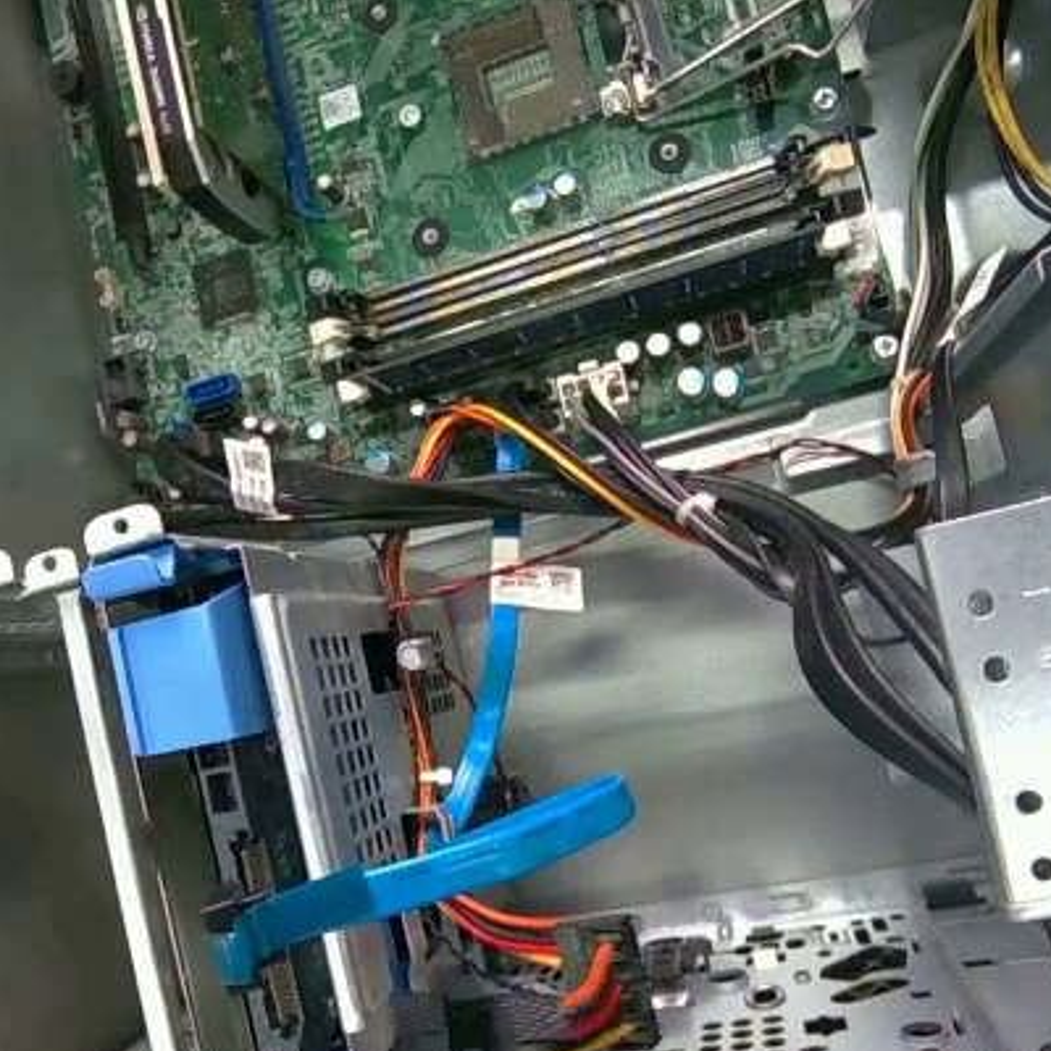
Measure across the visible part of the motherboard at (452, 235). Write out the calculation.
Actual size: about 25.4 cm
Endpoints: (90, 235), (871, 235)
Size in pixels = 871 - 90 = 781 px
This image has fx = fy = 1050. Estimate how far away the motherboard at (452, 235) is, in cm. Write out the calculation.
Distance = focal length * actual size / size in pixels = 1050 * 25.4 / 781 = 34.1 cm
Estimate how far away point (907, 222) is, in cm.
29.2
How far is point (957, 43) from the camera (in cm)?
29.0
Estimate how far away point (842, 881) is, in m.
0.313
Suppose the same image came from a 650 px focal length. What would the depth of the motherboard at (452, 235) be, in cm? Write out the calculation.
Distance = focal length * actual size / size in pixels = 650 * 25.4 / 781 = 21.1 cm
